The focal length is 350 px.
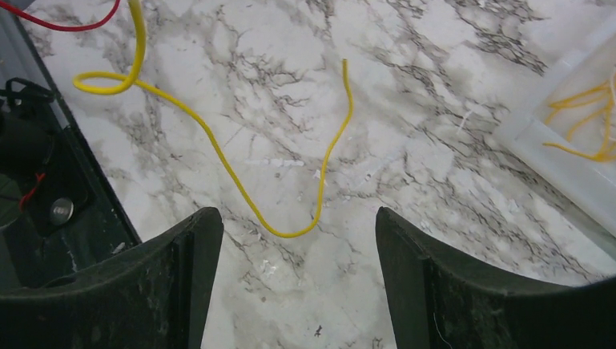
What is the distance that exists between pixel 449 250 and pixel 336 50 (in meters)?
0.291

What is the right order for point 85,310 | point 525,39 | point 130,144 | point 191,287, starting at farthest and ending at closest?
point 130,144 → point 525,39 → point 191,287 → point 85,310

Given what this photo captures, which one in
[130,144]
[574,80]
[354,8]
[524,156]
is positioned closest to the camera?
[524,156]

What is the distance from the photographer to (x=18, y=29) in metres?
0.482

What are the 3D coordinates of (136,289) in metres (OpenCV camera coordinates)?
(-0.038, 0.026, 0.078)

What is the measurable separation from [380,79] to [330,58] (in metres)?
0.056

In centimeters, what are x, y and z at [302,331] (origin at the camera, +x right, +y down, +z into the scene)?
(-0.5, 12.8, 28.4)

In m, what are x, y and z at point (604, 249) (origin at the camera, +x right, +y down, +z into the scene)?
(0.215, 0.055, 0.248)

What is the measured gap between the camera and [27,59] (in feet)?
1.511

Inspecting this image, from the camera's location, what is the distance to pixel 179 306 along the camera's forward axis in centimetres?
10.3

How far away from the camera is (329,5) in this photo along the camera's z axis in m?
0.364

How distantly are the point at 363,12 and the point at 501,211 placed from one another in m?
0.231

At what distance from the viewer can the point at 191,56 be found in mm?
391

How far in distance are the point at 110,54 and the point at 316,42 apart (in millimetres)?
262

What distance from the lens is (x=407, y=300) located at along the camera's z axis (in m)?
0.101

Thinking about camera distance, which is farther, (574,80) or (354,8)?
(354,8)

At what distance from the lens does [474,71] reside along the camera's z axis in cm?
30.7

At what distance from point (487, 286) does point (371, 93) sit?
279 mm

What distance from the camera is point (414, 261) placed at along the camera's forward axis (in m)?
0.092

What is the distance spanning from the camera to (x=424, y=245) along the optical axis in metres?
0.098

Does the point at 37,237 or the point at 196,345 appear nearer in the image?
the point at 196,345

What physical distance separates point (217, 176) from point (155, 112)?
0.372ft

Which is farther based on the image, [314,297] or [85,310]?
[314,297]
